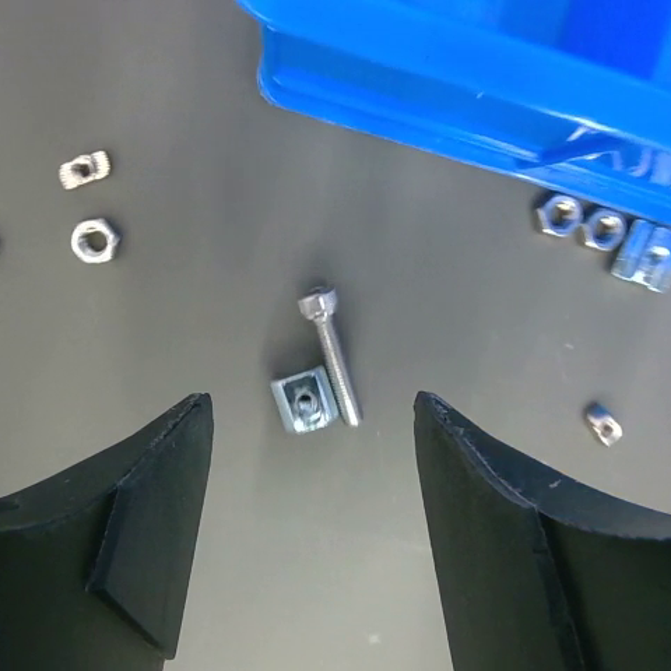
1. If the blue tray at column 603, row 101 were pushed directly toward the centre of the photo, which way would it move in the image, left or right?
left
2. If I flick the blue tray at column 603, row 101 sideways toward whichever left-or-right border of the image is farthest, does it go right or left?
left
